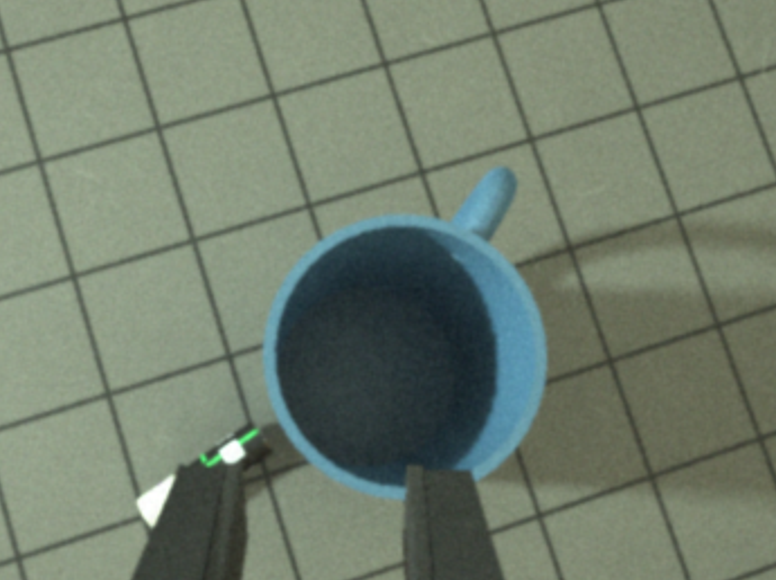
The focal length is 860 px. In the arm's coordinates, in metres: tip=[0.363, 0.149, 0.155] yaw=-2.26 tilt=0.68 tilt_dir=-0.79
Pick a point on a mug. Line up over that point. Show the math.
Mug: pixel (408, 347)
Where the gripper would land if lowered vertically: (298, 452)
Offset right in the image ~ 0.041 m
Offset up in the image ~ 0.040 m
Image right, in the arm's axes = (cos(yaw), sin(yaw)) = (cos(-2.26), sin(-2.26)) = (-0.636, -0.772)
Image up, in the arm's axes = (-sin(yaw), cos(yaw)) = (0.772, -0.636)
Move = offset right * image right + offset up * image up = 0.041 * (-0.636, -0.772) + 0.040 * (0.772, -0.636) = (0.005, -0.057) m
New position = tip + move = (0.363, 0.149) + (0.005, -0.057) = (0.368, 0.092) m
Distance to move = sqrt(0.005**2 + (-0.057)**2) = 0.057 m
Lined up before moving (within 0.02 m)? 0.057 >= 0.02, so no
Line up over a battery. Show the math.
Battery: pixel (230, 448)
Where the gripper would land if lowered vertically: (298, 452)
Offset right in the image ~ -0.025 m
Offset up in the image ~ 0.002 m
Image right, in the arm's axes = (cos(yaw), sin(yaw)) = (cos(-2.26), sin(-2.26)) = (-0.636, -0.772)
Image up, in the arm's axes = (-sin(yaw), cos(yaw)) = (0.772, -0.636)
Move = offset right * image right + offset up * image up = -0.025 * (-0.636, -0.772) + 0.002 * (0.772, -0.636) = (0.017, 0.018) m
New position = tip + move = (0.363, 0.149) + (0.017, 0.018) = (0.380, 0.167) m
Distance to move = sqrt(0.017**2 + 0.018**2) = 0.025 m
Lined up before moving (within 0.02 m)? 0.025 >= 0.02, so no
